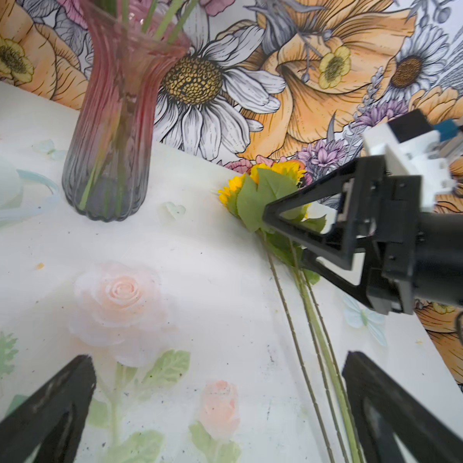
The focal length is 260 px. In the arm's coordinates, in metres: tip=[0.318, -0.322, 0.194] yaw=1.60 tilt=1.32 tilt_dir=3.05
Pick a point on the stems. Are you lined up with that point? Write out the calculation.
Stems: pixel (309, 317)
Going straight down, the gripper lands at: (128, 455)
Error right in the image ≈ 0.226 m
Error up in the image ≈ 0.161 m
Image right, in the arm's axes = (cos(yaw), sin(yaw)) = (cos(1.60), sin(1.60)) = (-0.029, 1.000)
Image up, in the arm's axes = (-sin(yaw), cos(yaw)) = (-1.000, -0.029)
Move = error right × image right + error up × image up = 0.226 × (-0.029, 1.000) + 0.161 × (-1.000, -0.029) = (-0.168, 0.221) m
Target = tip + move = (0.318, -0.322) + (-0.168, 0.221) = (0.150, -0.101) m
Length of the move = √((-0.168)² + 0.221²) = 0.278 m
Lined up (within 0.02 m)? 0.278 ≥ 0.02, so no
